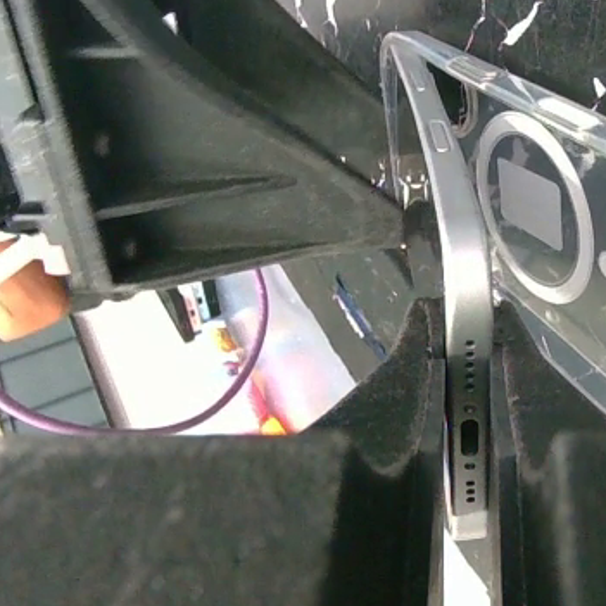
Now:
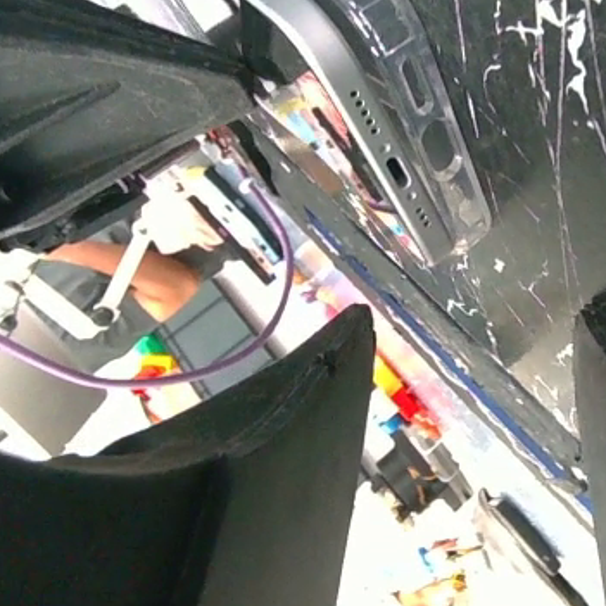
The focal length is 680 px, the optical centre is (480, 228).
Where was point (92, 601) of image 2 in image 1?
on the gripper
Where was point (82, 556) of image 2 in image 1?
on the gripper
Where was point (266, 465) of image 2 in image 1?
on the gripper
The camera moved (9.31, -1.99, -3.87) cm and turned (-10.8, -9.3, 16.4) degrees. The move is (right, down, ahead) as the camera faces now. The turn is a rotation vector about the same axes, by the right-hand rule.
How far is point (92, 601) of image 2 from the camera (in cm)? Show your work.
Same point in image 1: it moves with the camera, so can't triangulate
Depth by eye ~ 4.6 cm
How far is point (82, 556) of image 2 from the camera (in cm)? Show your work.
Same point in image 1: it moves with the camera, so can't triangulate
Depth by eye ~ 4.5 cm
